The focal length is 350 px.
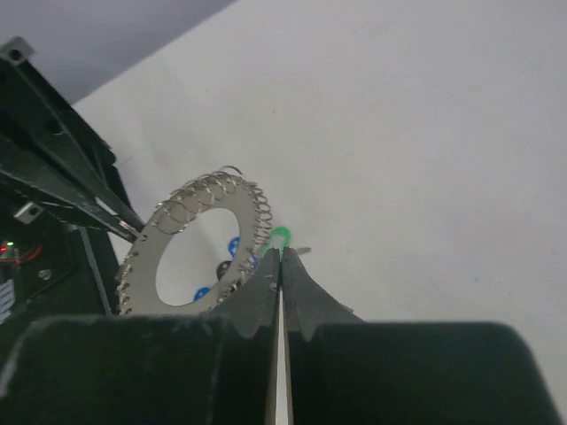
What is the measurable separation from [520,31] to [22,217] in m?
0.66

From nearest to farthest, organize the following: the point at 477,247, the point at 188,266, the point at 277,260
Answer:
the point at 277,260 → the point at 477,247 → the point at 188,266

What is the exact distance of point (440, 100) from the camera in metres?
0.41

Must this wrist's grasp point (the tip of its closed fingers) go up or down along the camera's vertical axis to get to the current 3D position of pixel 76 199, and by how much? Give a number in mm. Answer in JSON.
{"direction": "up", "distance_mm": 28}

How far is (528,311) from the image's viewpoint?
0.29 m

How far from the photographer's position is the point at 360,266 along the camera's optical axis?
13.49 inches

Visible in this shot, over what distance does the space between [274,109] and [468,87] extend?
0.24 metres

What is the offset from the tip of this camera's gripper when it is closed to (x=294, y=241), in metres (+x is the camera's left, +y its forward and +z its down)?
(-0.012, 0.223, 0.008)

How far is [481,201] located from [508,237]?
0.143 feet

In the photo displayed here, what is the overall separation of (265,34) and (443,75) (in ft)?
0.95

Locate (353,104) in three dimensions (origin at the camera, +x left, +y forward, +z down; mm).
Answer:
(-88, 441, -145)

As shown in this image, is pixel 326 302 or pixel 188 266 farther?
pixel 188 266

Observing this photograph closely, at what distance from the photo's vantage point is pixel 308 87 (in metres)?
0.47

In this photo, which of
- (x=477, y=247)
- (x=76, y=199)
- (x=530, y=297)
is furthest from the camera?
(x=477, y=247)

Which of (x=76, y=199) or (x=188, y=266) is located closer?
(x=76, y=199)

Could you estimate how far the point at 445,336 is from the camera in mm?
32

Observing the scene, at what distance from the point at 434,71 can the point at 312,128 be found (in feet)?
0.56

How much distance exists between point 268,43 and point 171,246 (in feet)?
1.16

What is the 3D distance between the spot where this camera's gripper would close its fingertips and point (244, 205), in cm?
10.5

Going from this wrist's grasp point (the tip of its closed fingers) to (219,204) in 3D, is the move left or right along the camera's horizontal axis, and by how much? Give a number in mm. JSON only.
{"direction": "left", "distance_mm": 43}

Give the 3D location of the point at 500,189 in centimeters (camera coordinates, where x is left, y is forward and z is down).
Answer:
(-21.6, 34.4, -2.8)

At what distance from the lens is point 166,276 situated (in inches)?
15.50

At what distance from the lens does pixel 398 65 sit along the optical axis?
45.1 cm

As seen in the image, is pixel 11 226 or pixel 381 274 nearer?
pixel 381 274

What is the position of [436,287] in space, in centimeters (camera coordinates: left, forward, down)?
(-14.0, 31.7, 6.5)

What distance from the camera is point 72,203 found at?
20.0cm

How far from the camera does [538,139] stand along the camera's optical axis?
0.36 metres
